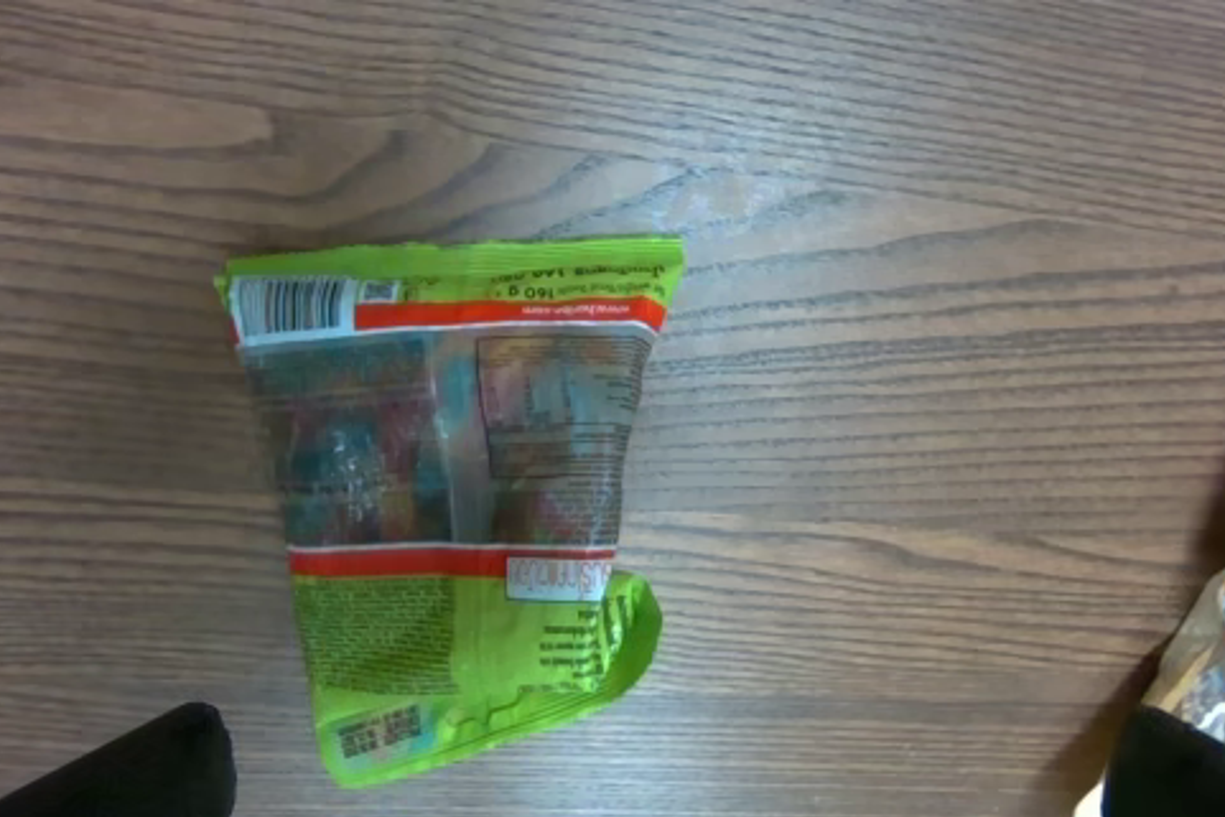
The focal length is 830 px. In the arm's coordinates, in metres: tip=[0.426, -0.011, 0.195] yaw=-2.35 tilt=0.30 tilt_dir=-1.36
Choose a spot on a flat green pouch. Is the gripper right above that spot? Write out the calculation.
Flat green pouch: pixel (462, 510)
Where the gripper would land: (564, 470)
Gap right in the picture ≈ -0.030 m
Gap up in the picture ≈ -0.014 m
Picture right, in the arm's axes = (cos(yaw), sin(yaw)) = (cos(-2.35), sin(-2.35)) = (-0.703, -0.711)
Picture up, in the arm's axes = (-sin(yaw), cos(yaw)) = (0.711, -0.703)
Move = gap right · picture right + gap up · picture up = -0.030 · (-0.703, -0.711) + (-0.014) · (0.711, -0.703) = (0.011, 0.031) m
Goal = tip + move = (0.426, -0.011) + (0.011, 0.031) = (0.437, 0.020) m
Length of the move = √(0.011² + 0.031²) = 0.033 m
Lined up (within 0.02 m)? 0.033 ≥ 0.02, so no
